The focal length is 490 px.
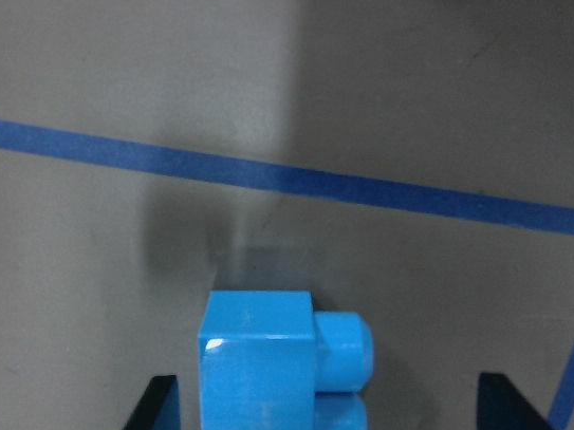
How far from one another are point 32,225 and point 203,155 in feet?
0.22

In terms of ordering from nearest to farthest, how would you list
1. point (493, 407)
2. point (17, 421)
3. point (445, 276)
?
point (493, 407) < point (445, 276) < point (17, 421)

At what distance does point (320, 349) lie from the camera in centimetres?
16.3

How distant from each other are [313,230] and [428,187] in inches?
1.70

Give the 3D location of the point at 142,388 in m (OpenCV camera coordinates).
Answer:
(-0.058, 0.069, 0.198)

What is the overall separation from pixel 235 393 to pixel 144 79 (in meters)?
0.11

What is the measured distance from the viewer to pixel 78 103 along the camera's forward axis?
0.16 meters

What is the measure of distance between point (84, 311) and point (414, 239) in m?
0.13

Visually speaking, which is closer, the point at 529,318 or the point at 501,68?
the point at 501,68

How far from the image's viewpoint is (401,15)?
154mm

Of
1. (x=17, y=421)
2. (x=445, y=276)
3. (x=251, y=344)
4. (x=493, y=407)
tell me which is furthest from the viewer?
(x=17, y=421)

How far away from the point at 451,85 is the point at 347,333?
0.09 meters

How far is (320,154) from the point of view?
0.17 m

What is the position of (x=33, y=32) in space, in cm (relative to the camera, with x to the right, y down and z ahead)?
(-8.1, -5.8, 15.6)

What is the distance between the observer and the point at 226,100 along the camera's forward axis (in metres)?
0.16

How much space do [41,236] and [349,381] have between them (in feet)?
0.40

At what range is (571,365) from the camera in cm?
19.3

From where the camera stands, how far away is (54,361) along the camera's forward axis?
19.4cm

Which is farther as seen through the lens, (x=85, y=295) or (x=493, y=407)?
(x=85, y=295)

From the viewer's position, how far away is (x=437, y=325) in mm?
188

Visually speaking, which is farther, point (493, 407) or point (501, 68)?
point (501, 68)

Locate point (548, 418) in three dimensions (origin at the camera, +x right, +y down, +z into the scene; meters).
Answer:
(0.107, 0.084, 0.202)

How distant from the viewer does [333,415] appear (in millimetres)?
174
